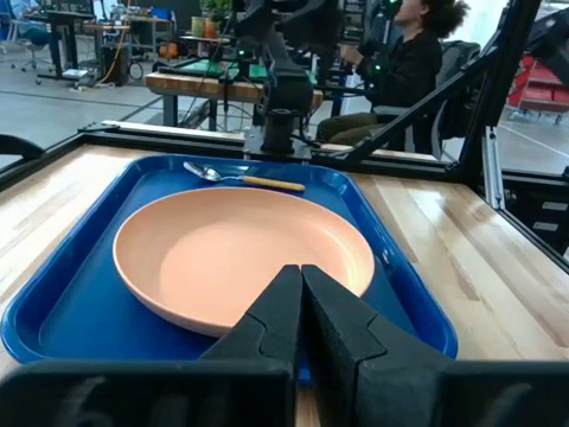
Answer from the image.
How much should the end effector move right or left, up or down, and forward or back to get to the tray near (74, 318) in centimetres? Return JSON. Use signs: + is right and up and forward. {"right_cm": -16.9, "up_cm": -12.9, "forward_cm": 16.6}
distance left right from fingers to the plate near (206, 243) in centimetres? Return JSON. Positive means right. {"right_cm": -8.0}
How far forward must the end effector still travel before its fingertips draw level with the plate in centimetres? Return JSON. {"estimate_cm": 29.9}
